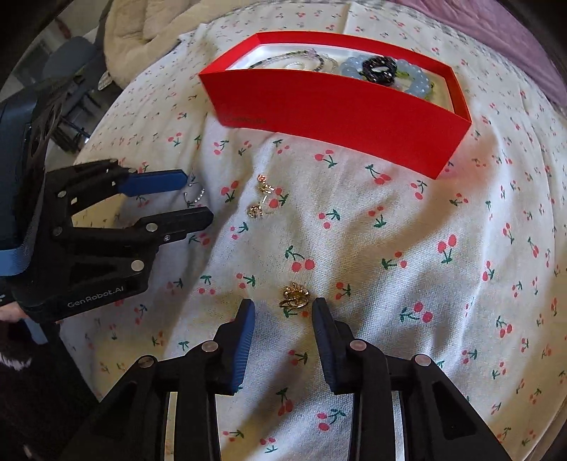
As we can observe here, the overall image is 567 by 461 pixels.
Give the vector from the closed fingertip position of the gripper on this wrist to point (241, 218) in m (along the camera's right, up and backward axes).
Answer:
(-0.028, 0.056, -0.004)

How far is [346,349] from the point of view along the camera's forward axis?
0.075m

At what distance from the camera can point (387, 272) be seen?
106 mm

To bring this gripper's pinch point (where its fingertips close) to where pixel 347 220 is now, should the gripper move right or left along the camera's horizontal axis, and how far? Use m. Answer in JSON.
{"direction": "right", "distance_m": 0.035}

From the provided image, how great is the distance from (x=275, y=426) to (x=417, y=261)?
0.382 feet

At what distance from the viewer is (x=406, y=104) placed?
0.269 ft

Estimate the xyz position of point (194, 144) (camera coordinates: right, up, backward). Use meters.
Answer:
(-0.077, 0.090, -0.159)

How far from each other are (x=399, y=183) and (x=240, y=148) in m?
0.114

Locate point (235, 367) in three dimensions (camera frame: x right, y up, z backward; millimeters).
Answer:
(-18, -42, -69)

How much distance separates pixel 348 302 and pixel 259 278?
0.052 meters

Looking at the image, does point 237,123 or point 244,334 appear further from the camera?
point 237,123

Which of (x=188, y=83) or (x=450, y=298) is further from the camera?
(x=188, y=83)

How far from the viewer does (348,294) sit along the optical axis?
0.111m

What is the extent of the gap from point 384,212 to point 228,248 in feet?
0.312

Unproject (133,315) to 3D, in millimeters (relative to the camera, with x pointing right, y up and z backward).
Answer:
(-112, -48, -129)

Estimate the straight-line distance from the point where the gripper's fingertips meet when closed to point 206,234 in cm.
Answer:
7.0

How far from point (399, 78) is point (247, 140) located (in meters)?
0.128

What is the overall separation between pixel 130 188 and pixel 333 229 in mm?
145

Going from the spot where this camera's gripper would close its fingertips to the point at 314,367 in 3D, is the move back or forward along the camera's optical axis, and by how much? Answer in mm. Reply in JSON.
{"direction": "back", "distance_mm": 32}

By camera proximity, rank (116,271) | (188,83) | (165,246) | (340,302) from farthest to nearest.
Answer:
(188,83) → (165,246) → (340,302) → (116,271)

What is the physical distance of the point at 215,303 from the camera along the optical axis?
0.121 metres

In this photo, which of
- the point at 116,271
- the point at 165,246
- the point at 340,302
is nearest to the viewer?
the point at 116,271

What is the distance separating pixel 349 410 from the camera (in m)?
0.083

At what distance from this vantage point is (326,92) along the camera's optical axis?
0.098 meters

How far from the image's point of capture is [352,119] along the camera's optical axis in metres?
0.110

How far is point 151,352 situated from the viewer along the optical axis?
117 millimetres

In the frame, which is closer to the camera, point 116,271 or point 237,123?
point 116,271
